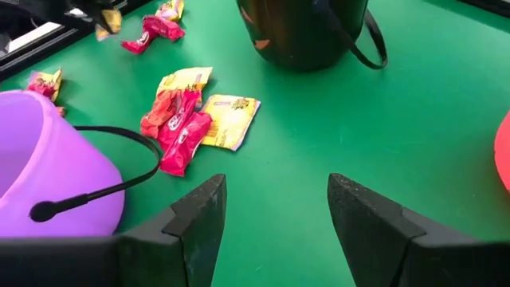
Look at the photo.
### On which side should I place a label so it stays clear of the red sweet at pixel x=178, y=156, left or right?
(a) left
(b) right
(b)

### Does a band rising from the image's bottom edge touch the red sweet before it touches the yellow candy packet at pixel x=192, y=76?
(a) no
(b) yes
(b)

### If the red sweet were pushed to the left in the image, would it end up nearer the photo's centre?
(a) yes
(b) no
(b)

